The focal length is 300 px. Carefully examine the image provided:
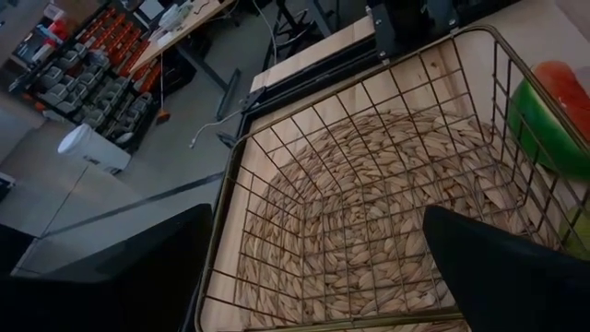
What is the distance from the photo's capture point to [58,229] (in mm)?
3491

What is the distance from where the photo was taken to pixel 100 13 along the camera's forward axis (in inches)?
142.86

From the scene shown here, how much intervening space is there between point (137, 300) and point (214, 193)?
213.8 cm

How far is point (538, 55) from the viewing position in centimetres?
35.4

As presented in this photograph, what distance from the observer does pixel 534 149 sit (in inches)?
10.92

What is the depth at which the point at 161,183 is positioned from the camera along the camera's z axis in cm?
269.2

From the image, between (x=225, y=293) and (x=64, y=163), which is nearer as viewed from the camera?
(x=225, y=293)

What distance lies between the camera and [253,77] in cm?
282.8

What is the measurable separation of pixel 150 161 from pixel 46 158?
2.085 meters

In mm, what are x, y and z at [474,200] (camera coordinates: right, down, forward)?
(176, 32, 294)

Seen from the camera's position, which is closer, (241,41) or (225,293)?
(225,293)

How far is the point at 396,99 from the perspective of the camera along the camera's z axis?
1.465 feet

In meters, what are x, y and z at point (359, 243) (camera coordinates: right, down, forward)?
(0.070, 0.085, 0.338)

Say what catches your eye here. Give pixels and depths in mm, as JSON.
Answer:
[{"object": "basket", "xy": [369, 231], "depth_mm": 342}]

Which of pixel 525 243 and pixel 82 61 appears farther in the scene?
pixel 82 61

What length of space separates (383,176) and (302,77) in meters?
0.336

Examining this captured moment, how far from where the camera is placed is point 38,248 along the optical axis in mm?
3447

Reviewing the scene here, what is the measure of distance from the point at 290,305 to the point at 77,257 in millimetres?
3228
